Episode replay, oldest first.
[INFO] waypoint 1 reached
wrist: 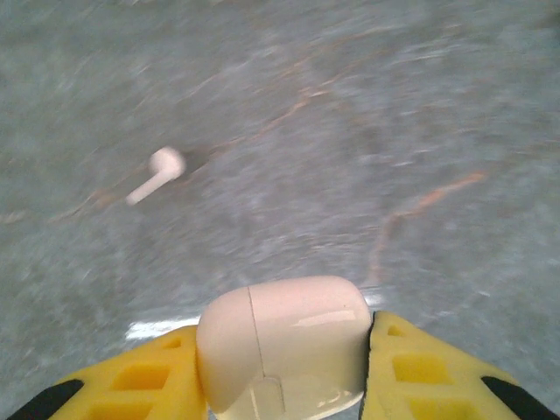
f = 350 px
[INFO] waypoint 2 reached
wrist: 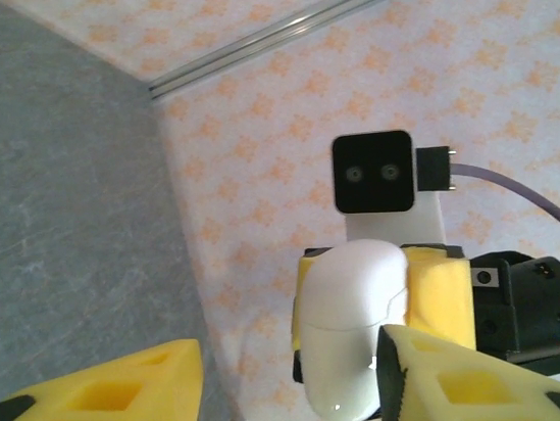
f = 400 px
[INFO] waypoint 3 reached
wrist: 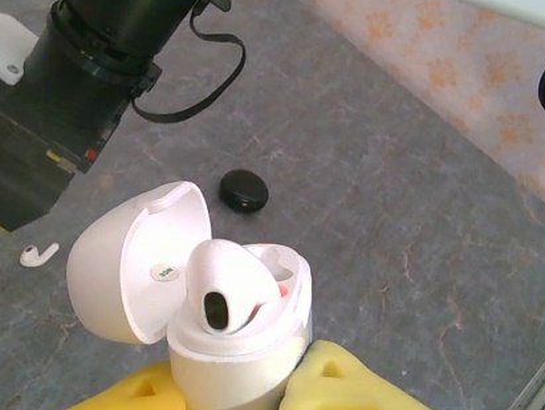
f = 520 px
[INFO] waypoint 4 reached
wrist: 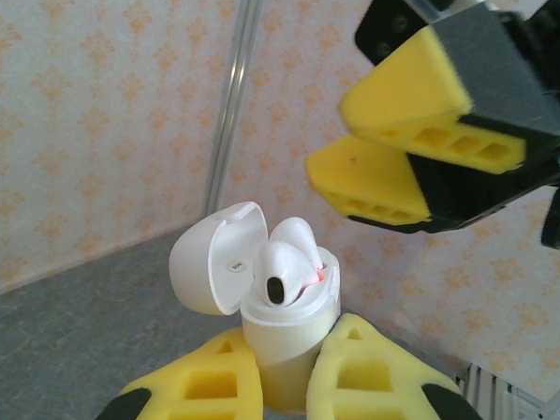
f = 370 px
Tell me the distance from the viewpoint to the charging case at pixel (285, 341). 75 millimetres
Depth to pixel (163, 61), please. 715 millimetres
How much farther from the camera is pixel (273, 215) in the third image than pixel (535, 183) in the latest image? 377 millimetres
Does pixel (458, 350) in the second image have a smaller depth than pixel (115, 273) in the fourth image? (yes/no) yes
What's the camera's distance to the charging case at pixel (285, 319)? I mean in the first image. 78 millimetres
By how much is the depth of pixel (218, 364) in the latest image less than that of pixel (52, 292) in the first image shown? 103 millimetres
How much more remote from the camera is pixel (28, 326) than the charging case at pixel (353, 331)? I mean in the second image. 345 millimetres
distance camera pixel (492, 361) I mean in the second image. 72 millimetres
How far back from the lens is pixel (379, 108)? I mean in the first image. 209 millimetres
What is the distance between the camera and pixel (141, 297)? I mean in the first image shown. 187 millimetres
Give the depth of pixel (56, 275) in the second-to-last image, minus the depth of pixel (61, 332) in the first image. 204 millimetres
